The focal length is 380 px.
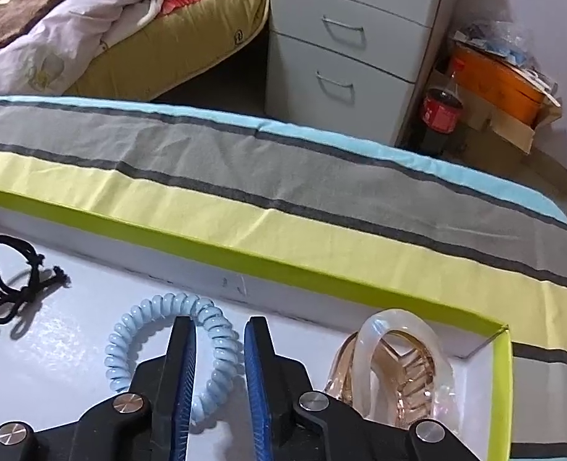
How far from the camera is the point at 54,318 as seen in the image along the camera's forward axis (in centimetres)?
14.1

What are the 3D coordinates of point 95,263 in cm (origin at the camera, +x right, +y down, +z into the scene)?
(-8.7, 1.5, 16.1)

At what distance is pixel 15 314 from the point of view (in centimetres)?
13.1

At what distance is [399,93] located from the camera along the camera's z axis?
80.6 centimetres

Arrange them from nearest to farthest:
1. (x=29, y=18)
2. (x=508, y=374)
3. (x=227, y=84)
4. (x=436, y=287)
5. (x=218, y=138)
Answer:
(x=508, y=374) → (x=436, y=287) → (x=218, y=138) → (x=29, y=18) → (x=227, y=84)

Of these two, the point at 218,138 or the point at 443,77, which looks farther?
the point at 443,77

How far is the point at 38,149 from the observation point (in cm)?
20.8

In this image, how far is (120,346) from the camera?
0.442 feet

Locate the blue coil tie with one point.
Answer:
(226, 349)

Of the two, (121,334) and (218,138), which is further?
(218,138)

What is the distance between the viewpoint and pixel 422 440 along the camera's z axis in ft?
0.224

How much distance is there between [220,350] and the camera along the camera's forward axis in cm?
14.0

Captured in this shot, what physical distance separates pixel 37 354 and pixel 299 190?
15.5 cm

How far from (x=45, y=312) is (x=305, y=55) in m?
0.879

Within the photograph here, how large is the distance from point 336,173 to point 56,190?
163 mm

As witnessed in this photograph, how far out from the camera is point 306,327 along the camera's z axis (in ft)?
0.514

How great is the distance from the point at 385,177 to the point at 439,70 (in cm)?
88.4

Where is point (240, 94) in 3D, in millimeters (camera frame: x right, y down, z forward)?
(-117, -400, 1069)
